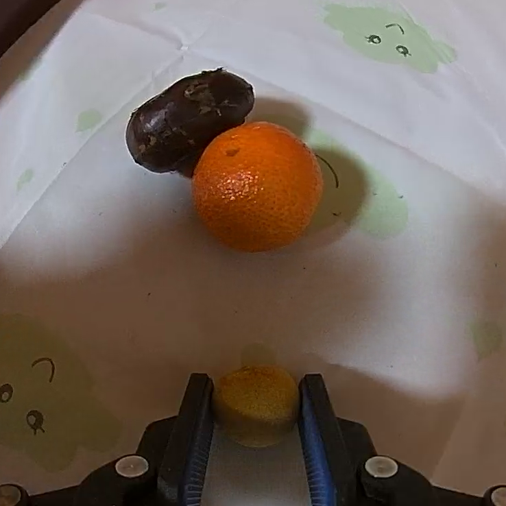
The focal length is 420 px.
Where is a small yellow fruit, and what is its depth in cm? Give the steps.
Location: (256, 406)
Edges: (256, 364), (256, 448)
Size in the image = 448 - 364 = 84 px
Actual size ≈ 2.3 cm
Distance from the camera = focal length × actual size / size in the image = 420 × 2.3 / 84 = 11.5 cm
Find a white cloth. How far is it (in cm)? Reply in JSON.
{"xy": [504, 208], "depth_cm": 14.3}
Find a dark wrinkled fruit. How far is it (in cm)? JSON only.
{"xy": [189, 125], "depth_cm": 12.3}
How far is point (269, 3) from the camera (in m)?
0.186
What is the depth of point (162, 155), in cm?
12.9
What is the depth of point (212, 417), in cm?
11.3
